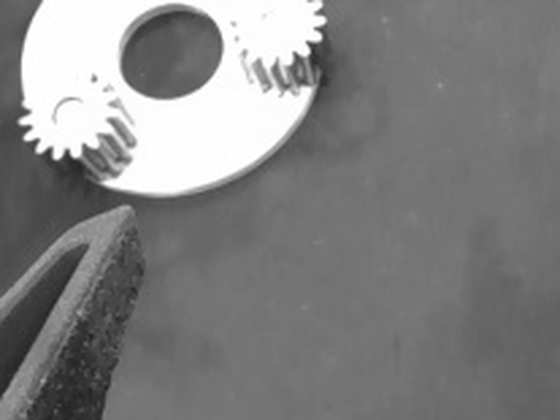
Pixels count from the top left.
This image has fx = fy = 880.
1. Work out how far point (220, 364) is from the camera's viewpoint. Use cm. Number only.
36.4
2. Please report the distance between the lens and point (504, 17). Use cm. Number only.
39.9
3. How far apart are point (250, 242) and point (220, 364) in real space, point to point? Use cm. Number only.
5.4
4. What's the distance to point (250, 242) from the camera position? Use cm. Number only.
38.1
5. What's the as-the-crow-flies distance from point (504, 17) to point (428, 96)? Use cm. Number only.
5.3
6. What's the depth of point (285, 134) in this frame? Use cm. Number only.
39.1
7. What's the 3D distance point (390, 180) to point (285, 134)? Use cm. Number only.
5.1
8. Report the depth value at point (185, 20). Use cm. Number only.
42.8
